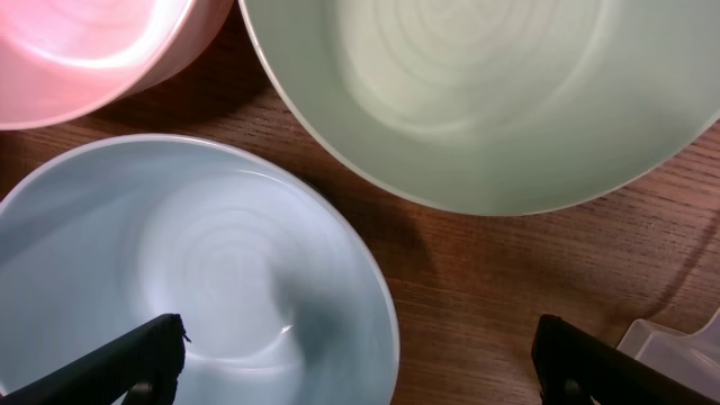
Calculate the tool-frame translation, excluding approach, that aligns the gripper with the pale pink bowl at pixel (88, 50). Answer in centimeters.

left 9.5 cm; up 6.5 cm

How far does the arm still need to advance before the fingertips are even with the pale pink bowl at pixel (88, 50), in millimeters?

66 mm

